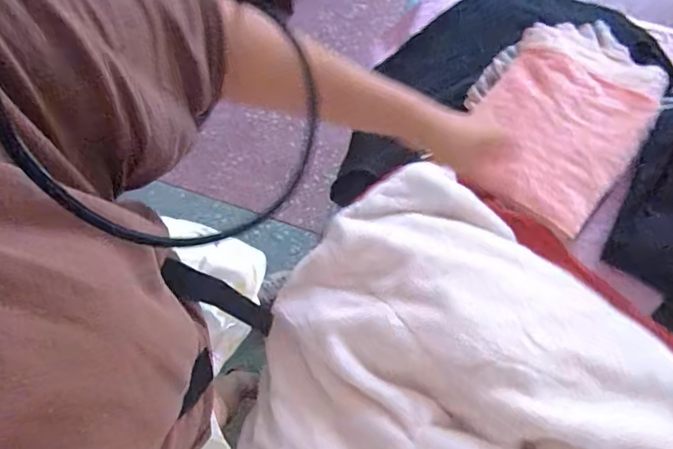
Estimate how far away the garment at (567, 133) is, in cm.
83.1
